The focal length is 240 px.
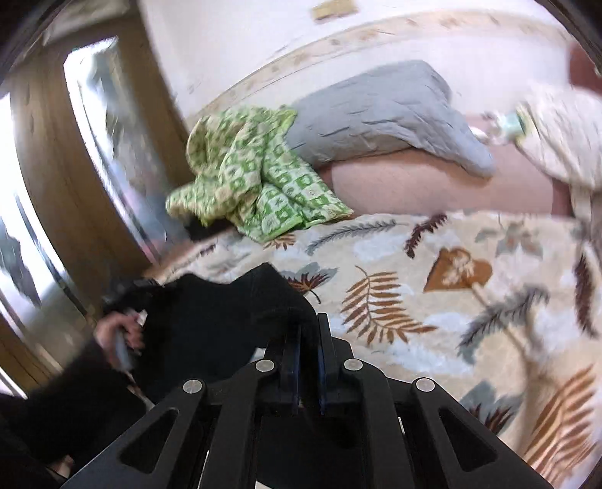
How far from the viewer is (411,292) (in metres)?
0.35

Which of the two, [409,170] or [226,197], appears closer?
[409,170]

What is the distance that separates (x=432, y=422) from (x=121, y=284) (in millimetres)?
445

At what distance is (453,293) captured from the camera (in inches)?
12.37

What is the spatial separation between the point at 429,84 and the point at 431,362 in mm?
597

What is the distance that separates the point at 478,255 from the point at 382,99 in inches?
16.00

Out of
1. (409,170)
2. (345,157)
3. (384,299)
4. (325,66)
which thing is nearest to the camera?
(384,299)

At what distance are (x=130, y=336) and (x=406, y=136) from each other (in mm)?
662

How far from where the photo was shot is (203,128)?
61.1cm

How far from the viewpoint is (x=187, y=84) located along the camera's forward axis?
40.80 inches

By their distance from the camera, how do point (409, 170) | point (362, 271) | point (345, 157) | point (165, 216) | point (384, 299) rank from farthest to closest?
1. point (165, 216)
2. point (345, 157)
3. point (409, 170)
4. point (362, 271)
5. point (384, 299)

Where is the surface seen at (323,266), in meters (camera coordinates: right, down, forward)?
(0.046, 0.045, 0.488)

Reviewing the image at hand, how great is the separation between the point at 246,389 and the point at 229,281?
467 millimetres

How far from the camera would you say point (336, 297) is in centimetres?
40.2

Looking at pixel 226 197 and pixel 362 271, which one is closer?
pixel 362 271

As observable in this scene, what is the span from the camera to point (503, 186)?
384mm

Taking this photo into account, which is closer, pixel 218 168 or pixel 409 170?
pixel 409 170

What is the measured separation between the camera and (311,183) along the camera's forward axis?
0.62 meters

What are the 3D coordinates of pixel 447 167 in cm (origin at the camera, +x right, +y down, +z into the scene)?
(34.3, -18.6, 46.0)

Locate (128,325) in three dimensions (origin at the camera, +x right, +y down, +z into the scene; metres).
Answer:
(-0.283, 0.127, 0.291)

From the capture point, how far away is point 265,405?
0.207 ft

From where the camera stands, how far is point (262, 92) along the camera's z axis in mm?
885

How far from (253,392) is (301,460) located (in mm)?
171
